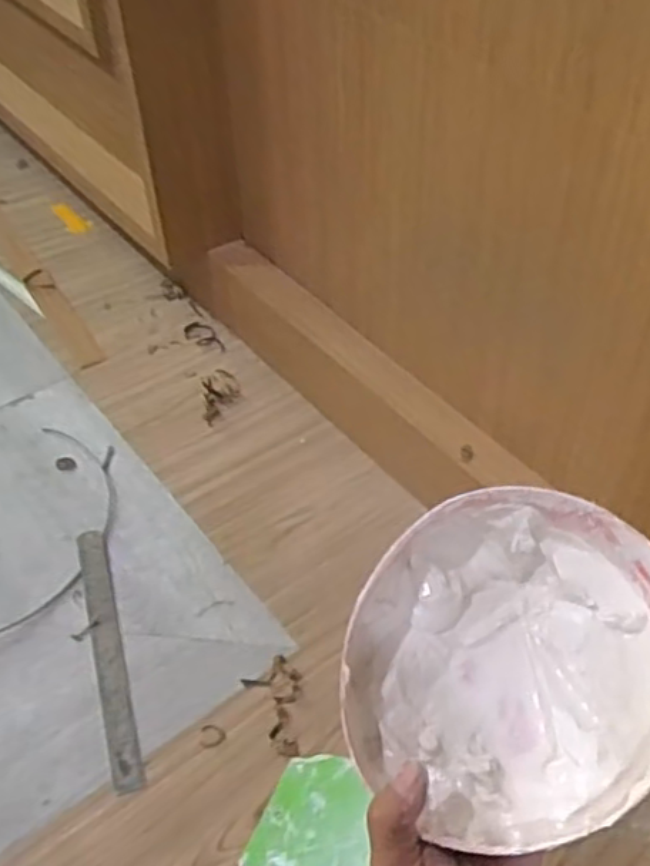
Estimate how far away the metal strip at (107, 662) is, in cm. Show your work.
Edges: (89, 531), (130, 793)
Real size ≈ 29.4 cm
Size in pixels = √((130 − 89)² + (793 − 531)²) = 265 px
Focal length ≈ 830 px
Distance = focal length × real size ÷ size in pixels = 830 × 29.4 ÷ 265 = 92.1 cm
